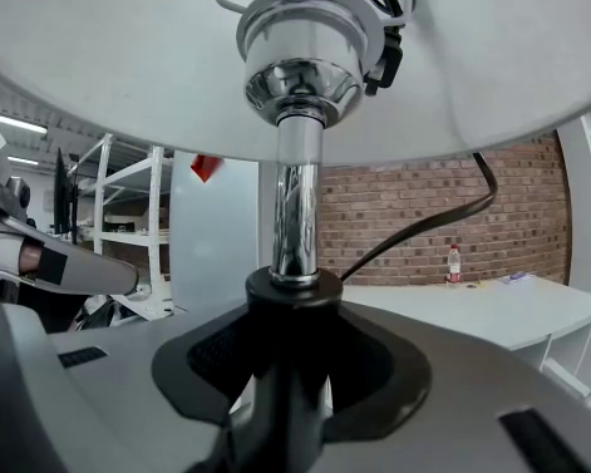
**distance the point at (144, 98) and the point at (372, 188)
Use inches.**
Around 46.4 inches

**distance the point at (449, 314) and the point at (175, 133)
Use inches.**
Around 35.4 inches

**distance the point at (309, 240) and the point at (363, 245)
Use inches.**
Around 44.9 inches

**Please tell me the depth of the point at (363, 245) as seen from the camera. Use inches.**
Around 44.8 inches

